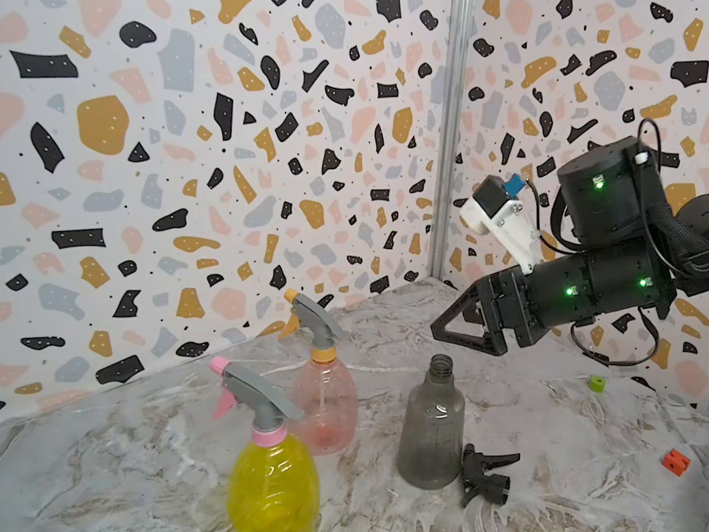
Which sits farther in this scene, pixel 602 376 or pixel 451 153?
pixel 451 153

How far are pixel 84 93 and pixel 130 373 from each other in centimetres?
35.6

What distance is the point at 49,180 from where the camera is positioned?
2.033 feet

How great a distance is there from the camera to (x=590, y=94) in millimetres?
771

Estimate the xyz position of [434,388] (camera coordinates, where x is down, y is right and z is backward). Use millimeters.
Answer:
(135, 95, -508)

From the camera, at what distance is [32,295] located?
0.642m

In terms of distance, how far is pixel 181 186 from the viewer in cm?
70.9

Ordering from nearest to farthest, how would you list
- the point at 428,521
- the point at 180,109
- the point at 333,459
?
the point at 428,521, the point at 333,459, the point at 180,109

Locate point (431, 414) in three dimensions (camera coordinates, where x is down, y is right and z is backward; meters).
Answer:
(0.163, 0.091, -0.502)

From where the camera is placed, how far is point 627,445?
570 mm

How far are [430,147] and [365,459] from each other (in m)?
0.678

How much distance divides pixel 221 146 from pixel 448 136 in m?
0.518

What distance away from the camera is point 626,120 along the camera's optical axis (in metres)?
0.724

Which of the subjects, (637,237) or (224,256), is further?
(224,256)

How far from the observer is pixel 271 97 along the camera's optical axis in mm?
754

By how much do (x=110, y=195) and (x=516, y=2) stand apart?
759 millimetres

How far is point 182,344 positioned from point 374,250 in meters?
0.409

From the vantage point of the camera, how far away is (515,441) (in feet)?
1.927

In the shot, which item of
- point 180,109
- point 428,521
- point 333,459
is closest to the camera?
point 428,521

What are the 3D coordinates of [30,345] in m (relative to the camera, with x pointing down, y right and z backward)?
(0.097, -0.387, -0.655)

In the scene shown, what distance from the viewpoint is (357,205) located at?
3.045ft

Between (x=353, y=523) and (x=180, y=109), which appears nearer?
(x=353, y=523)

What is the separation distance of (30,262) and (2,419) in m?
0.194
